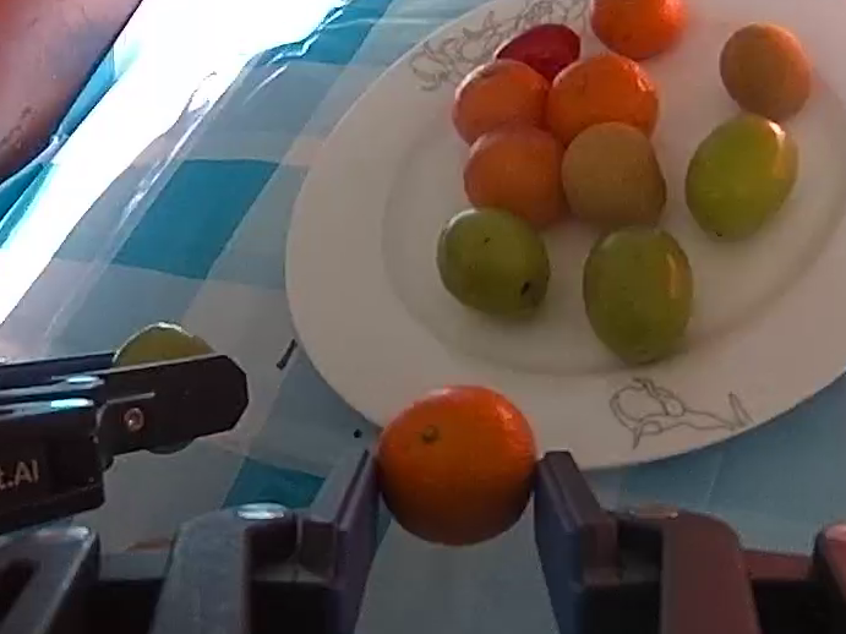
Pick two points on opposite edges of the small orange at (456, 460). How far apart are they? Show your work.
Actual size ≈ 2.3 cm
Opposite edges: (425, 398), (494, 535)
Size in the image = √((494 − 425)² + (535 − 398)²) = 153 px
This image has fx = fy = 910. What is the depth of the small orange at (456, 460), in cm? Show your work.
Distance = focal length × actual size ÷ size in the image = 910 × 2.3 ÷ 153 = 13.7 cm
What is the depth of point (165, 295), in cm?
32.1
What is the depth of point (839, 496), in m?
0.188
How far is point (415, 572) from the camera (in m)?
0.217
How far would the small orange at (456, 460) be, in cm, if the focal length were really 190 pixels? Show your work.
Distance = focal length × actual size ÷ size in the image = 190 × 2.3 ÷ 153 = 2.9 cm
